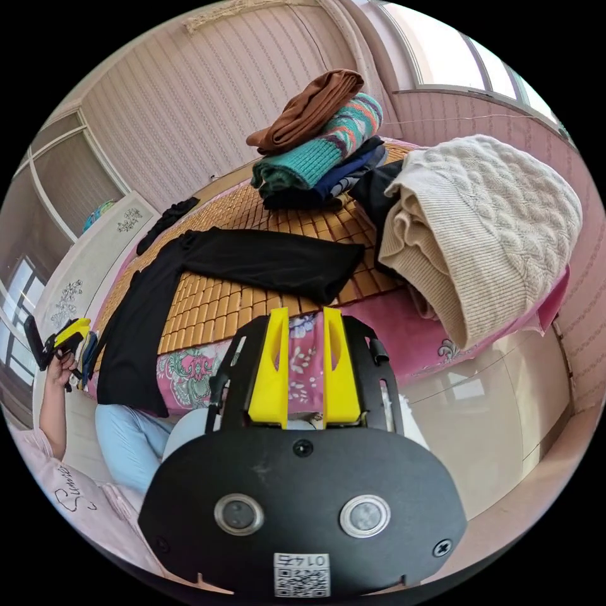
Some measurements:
Question: depth of the spot at (412,231)
a: 15.3 centimetres
b: 30.6 centimetres
Answer: a: 15.3 centimetres

Question: How far off is the spot at (196,204) from whoever took this picture?
a: 99.1 centimetres
b: 56.5 centimetres
Answer: a: 99.1 centimetres

Question: whats closer to the camera the spot at (218,272) or the spot at (206,218)
a: the spot at (206,218)
b: the spot at (218,272)
Answer: b: the spot at (218,272)

Question: How distant is the spot at (162,354) from the spot at (196,204)?
a: 117.7 centimetres
b: 226.0 centimetres
Answer: a: 117.7 centimetres

Question: Can you tell how far the spot at (416,327) is from the camera?
a: 19.9 centimetres
b: 14.2 centimetres
Answer: a: 19.9 centimetres

